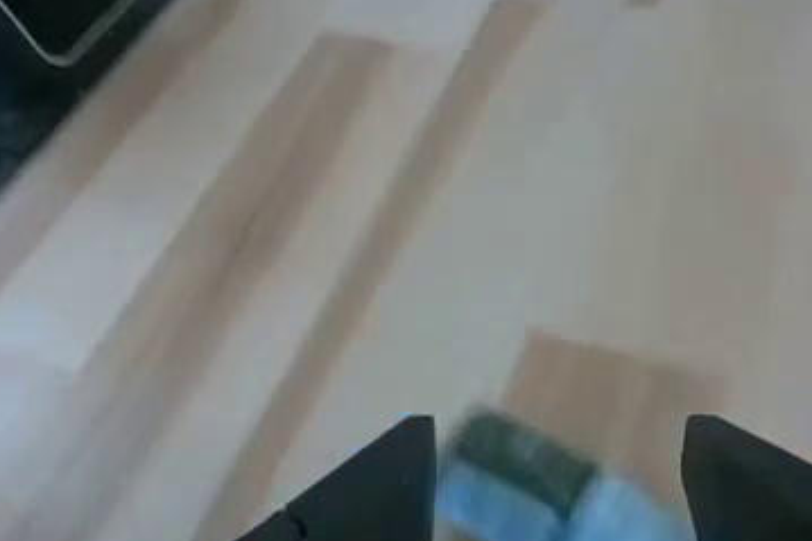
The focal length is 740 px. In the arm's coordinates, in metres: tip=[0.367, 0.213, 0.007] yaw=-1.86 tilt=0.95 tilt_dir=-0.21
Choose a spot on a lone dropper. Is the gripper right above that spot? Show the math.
Lone dropper: pixel (562, 517)
Spot straight below the gripper: (562, 450)
Gap right in the picture ≈ -0.001 m
Gap up in the picture ≈ -0.010 m
Picture right, in the arm's axes = (cos(yaw), sin(yaw)) = (cos(-1.86), sin(-1.86)) = (-0.285, -0.958)
Picture up, in the arm's axes = (-sin(yaw), cos(yaw)) = (0.958, -0.285)
Move = gap right · picture right + gap up · picture up = -0.001 · (-0.285, -0.958) + (-0.010) · (0.958, -0.285) = (-0.009, 0.004) m
New position = tip + move = (0.367, 0.213) + (-0.009, 0.004) = (0.358, 0.217) m
Distance to move = √((-0.009)² + 0.004²) = 0.010 m
Lined up (within 0.02 m)? 0.010 < 0.02, so yes
